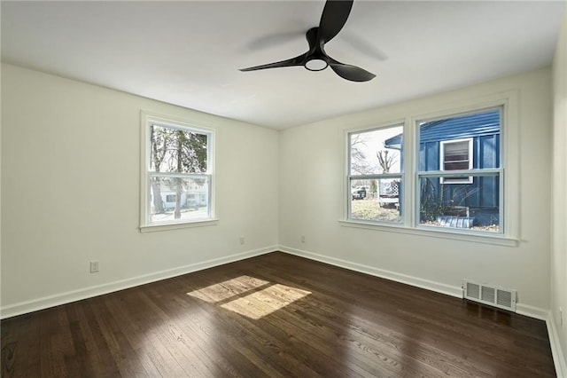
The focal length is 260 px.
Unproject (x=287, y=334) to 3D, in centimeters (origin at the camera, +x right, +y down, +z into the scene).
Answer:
(3, 127, 223)

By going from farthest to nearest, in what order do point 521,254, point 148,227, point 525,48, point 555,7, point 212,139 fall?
1. point 212,139
2. point 148,227
3. point 521,254
4. point 525,48
5. point 555,7

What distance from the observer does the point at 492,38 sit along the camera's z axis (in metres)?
2.05

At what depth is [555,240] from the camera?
2.19 metres

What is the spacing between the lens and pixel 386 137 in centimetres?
382

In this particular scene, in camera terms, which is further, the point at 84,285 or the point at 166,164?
the point at 166,164

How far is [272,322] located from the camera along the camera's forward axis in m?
2.44

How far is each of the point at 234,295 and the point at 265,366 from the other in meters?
1.28

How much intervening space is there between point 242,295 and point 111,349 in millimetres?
1355

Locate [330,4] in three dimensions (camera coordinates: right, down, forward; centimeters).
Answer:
(26, -102, 142)

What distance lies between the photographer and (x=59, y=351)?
2006 millimetres

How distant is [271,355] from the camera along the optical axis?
6.44ft

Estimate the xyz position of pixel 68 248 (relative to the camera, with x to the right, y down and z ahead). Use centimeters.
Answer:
(-240, 66, 287)

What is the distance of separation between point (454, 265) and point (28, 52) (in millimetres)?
4925

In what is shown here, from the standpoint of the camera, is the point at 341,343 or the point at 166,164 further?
the point at 166,164

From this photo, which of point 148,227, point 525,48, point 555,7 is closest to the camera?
point 555,7

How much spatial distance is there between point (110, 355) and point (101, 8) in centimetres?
251

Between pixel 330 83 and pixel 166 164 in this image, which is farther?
pixel 166 164

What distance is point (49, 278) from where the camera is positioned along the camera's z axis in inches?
108

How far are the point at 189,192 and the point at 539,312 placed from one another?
4.41 meters

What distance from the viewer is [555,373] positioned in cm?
179

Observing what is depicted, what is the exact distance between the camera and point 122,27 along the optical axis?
1947mm

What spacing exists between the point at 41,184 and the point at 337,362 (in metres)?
3.34
